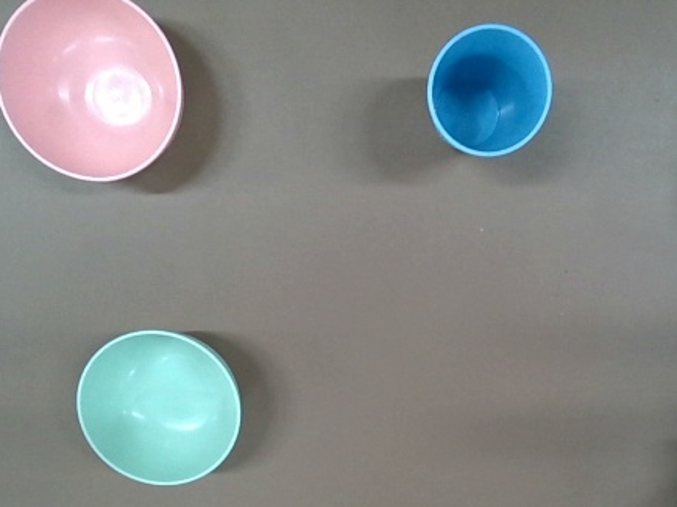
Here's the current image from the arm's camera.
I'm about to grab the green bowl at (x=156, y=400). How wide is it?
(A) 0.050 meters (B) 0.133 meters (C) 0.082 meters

(B)

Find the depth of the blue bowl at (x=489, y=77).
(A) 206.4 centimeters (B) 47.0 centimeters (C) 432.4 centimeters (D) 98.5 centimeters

(B)

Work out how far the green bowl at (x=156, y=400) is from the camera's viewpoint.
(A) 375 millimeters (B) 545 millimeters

(B)

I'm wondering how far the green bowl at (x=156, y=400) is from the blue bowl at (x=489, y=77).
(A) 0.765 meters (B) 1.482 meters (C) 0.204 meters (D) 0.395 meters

(D)

